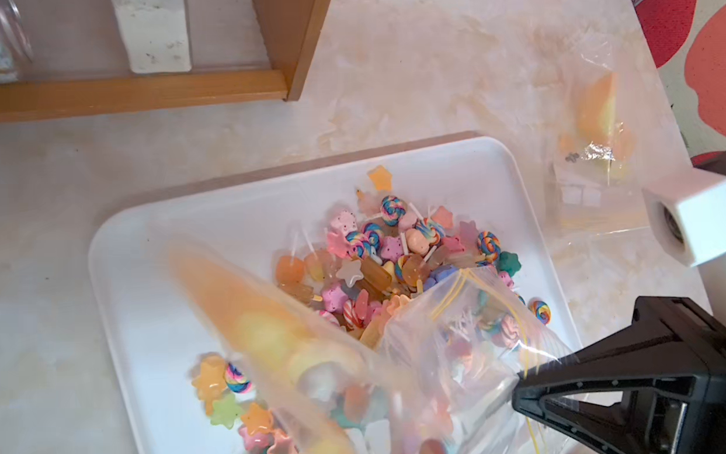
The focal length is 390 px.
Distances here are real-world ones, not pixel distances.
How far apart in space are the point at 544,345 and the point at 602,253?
0.310 metres

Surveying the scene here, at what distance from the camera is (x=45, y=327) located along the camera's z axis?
0.827ft

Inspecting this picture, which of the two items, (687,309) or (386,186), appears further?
(386,186)

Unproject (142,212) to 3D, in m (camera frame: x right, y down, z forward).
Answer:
(-0.150, -0.008, 0.280)

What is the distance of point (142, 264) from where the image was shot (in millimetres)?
277

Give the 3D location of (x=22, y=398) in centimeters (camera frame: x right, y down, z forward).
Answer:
(-20.3, 9.7, 23.8)

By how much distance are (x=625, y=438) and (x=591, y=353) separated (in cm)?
4.2

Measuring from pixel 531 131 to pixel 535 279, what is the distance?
163mm

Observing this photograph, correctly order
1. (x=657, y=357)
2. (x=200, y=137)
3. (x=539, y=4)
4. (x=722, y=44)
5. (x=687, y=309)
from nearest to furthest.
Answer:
(x=657, y=357)
(x=687, y=309)
(x=200, y=137)
(x=539, y=4)
(x=722, y=44)

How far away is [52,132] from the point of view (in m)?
0.287

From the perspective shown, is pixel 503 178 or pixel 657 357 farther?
pixel 503 178

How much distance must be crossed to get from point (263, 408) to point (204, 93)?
0.717 ft

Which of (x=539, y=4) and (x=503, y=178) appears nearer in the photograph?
(x=503, y=178)

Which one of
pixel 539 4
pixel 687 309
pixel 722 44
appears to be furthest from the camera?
pixel 722 44

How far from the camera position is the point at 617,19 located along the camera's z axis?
570 millimetres

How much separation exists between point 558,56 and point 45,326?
572 mm

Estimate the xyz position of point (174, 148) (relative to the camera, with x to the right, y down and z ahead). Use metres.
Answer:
(-0.141, -0.054, 0.311)

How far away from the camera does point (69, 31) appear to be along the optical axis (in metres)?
0.302

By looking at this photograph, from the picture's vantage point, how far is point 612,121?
0.428 m

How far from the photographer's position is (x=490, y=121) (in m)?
0.433

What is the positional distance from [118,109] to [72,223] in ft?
0.257

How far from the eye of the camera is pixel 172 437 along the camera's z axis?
0.832ft

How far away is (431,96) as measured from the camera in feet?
1.353
